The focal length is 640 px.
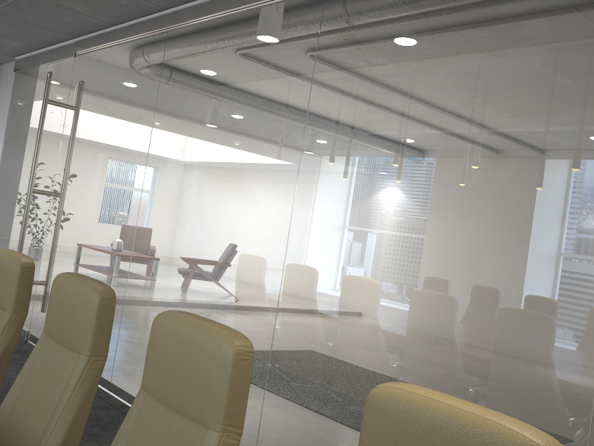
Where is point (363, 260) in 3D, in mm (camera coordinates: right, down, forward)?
(381, 215, 3710)

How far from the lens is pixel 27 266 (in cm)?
287

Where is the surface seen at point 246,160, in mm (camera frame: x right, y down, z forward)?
(-367, -451, 4628)

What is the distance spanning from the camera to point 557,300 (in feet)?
9.46

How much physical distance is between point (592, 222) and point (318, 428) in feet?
6.34

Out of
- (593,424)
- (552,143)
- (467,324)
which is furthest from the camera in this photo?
(467,324)

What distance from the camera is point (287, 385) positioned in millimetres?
4032

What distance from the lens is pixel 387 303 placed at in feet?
11.7

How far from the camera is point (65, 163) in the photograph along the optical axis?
6.97 meters

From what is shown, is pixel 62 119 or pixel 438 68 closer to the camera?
pixel 438 68

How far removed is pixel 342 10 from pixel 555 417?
265 centimetres

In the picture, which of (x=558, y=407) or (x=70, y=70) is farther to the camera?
(x=70, y=70)

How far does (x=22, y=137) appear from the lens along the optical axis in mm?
8061

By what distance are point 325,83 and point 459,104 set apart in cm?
104

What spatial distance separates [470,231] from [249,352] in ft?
6.05

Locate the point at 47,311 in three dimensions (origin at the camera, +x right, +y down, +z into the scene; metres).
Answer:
(-0.99, 0.35, 2.53)

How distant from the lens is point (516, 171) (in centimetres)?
310

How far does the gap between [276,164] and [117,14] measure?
2758 mm

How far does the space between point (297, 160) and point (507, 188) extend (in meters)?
1.51

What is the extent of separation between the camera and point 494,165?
10.4ft

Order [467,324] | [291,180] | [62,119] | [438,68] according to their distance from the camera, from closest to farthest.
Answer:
[467,324] → [438,68] → [291,180] → [62,119]

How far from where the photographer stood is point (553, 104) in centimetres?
300

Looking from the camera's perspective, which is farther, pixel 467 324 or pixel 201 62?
pixel 201 62
